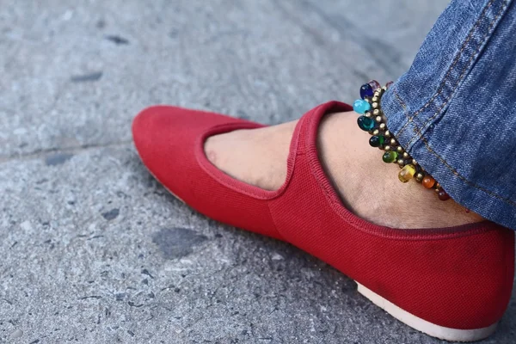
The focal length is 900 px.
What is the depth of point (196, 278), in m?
0.56
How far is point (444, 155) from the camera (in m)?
0.48
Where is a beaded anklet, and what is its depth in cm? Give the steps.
Pixel: (388, 138)
Opposite edges: (360, 87), (440, 199)
Size in pixels = √((440 − 360)² + (199 − 87)²) = 138 px
Real size ≈ 7.6 cm
Depth = focal length × real size / size in pixels = 900 × 7.6 / 138 = 49.6 cm
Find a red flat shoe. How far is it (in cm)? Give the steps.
Pixel: (334, 233)
Opposite edges: (132, 125), (504, 308)
Size in pixels = √((504 − 132)² + (308 − 125)²) = 415 px
Real size ≈ 24.0 cm
Depth = focal length × real size / size in pixels = 900 × 24.0 / 415 = 52.0 cm
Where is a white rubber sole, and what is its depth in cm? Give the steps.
Pixel: (408, 316)
Opposite edges: (147, 168), (488, 336)
Size in pixels = √((488 − 147)² + (336 − 168)²) = 380 px
Real size ≈ 22.0 cm
Depth = focal length × real size / size in pixels = 900 × 22.0 / 380 = 52.1 cm
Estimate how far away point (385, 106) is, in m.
0.50
